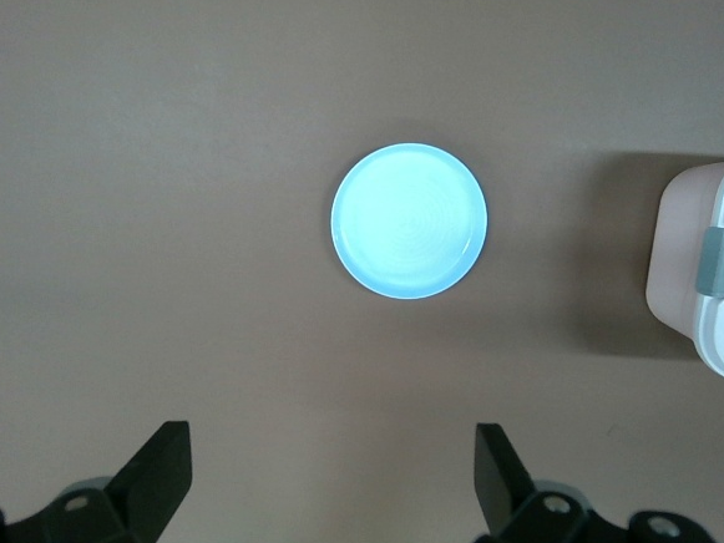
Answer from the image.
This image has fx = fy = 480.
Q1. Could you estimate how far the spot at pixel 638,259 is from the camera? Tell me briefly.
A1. Around 601 millimeters.

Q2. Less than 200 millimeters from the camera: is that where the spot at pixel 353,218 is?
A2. No

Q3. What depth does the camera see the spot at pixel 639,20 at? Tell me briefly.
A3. The camera is 551 millimeters from the spot at pixel 639,20.

